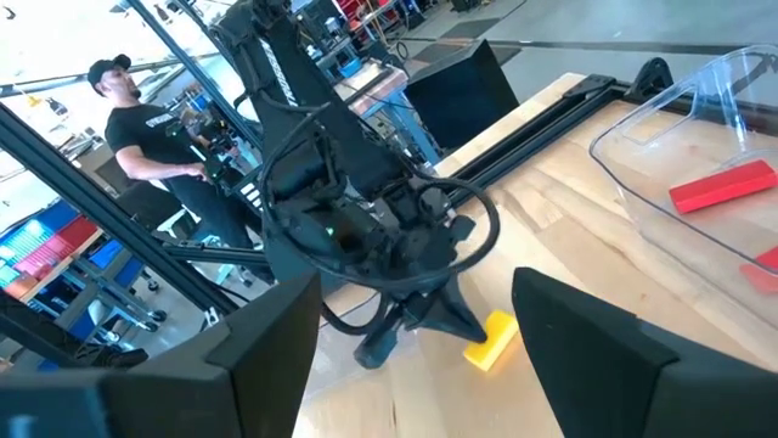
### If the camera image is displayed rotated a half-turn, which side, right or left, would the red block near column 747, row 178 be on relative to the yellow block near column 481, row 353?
left

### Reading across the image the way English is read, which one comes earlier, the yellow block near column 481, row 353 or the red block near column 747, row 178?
the yellow block

